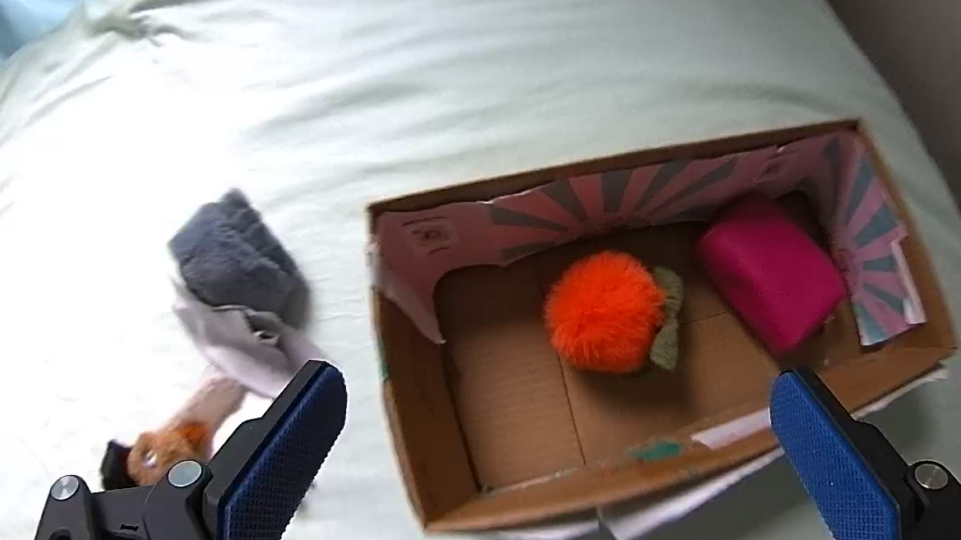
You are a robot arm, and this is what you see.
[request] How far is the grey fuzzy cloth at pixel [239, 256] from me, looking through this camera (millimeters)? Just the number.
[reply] 252
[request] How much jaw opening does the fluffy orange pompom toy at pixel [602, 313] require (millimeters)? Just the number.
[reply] 65
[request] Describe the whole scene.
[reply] An open cardboard box with pink and grey patterned paper on its inner walls sits on a pale sheet. Inside are a fluffy orange ball with a green piece attached and a bright pink object. To the left lie a grey fuzzy item, some pale fabric and a furry orange-brown thing, and two blue-padded gripper fingers reach in from the bottom.
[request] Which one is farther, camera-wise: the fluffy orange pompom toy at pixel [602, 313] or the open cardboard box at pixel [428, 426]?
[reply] fluffy orange pompom toy
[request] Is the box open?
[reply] Yes, it's open.
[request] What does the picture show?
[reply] A gripper with blue pads over a pale sheet, with an open cardboard box holding a fluffy orange ball and a bright pink object.
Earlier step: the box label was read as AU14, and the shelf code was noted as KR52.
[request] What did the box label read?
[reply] AU14
